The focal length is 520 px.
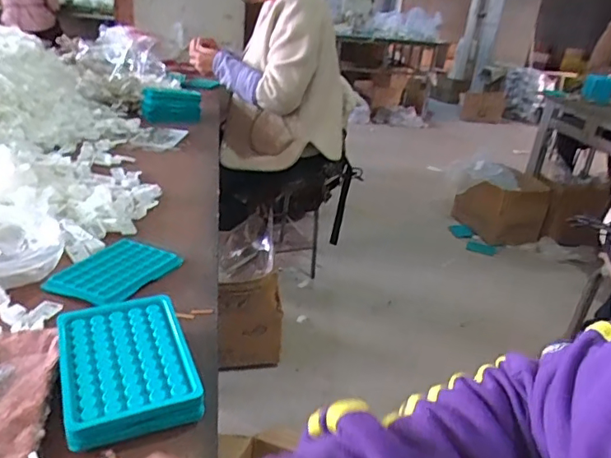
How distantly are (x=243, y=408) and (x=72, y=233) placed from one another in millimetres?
893

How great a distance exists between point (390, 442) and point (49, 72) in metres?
1.246

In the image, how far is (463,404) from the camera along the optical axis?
1.061ft

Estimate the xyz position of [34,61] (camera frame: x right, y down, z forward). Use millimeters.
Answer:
(-636, -395, 1217)

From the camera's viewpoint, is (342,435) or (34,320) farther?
(34,320)

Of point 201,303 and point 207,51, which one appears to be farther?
point 207,51

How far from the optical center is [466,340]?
74.46 inches

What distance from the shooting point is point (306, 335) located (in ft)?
5.733

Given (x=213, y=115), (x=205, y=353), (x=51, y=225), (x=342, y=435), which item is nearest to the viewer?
(x=342, y=435)

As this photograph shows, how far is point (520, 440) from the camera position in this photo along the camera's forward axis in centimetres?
30.8

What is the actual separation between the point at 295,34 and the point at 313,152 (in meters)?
0.407

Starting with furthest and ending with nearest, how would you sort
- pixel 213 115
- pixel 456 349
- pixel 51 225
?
pixel 456 349 → pixel 213 115 → pixel 51 225

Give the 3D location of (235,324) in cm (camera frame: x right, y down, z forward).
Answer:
(-19.8, 26.9, 145.8)

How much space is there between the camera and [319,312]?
6.197 feet

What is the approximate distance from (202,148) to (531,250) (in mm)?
2012

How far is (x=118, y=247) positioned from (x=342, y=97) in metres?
1.343

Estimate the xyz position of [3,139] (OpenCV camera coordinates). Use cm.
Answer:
(-52.0, -15.5, 89.1)

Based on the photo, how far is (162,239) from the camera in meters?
0.692

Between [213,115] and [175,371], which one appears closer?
[175,371]

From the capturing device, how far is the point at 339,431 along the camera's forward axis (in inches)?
11.43

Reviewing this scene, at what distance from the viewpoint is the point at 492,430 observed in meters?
0.308

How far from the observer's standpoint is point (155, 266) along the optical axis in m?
0.598

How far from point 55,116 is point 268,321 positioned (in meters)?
0.768
